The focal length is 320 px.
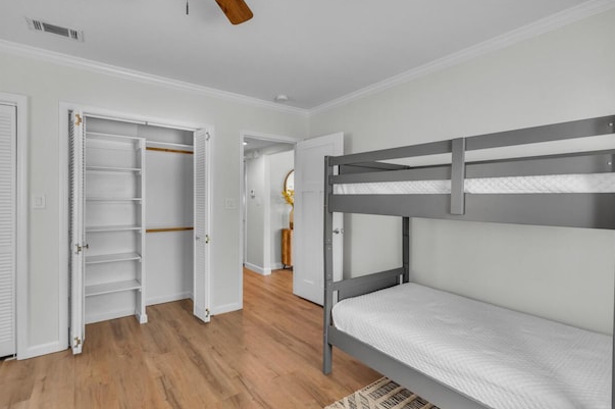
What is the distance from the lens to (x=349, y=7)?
204 centimetres

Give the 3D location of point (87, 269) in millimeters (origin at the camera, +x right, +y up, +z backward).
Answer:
(-2343, -693, -3426)

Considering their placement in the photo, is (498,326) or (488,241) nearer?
(498,326)

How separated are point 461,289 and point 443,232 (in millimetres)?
489

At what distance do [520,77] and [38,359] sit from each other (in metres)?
4.30

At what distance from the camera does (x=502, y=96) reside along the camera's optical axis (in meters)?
2.44

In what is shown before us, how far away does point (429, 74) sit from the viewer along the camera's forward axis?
9.57ft

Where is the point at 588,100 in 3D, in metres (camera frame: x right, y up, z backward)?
(1.77, 0.65, -2.05)

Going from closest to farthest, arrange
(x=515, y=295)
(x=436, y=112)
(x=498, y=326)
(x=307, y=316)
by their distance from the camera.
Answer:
1. (x=498, y=326)
2. (x=515, y=295)
3. (x=436, y=112)
4. (x=307, y=316)

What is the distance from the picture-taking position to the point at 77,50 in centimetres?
260

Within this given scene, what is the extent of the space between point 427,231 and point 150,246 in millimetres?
3153

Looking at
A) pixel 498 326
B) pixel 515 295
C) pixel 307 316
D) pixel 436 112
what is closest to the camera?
pixel 498 326

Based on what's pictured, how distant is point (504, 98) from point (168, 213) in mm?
3706

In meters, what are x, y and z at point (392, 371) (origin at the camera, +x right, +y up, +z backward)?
(0.51, -1.00, -1.96)

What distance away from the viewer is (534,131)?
1.45 m

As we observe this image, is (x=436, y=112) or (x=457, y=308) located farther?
(x=436, y=112)

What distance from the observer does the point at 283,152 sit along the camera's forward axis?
5441 mm

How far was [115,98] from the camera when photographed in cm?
297

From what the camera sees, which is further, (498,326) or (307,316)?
(307,316)

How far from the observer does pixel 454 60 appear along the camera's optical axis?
270 centimetres

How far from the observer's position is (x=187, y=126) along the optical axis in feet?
11.1

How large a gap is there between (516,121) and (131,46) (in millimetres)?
2983

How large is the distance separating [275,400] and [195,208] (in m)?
2.16
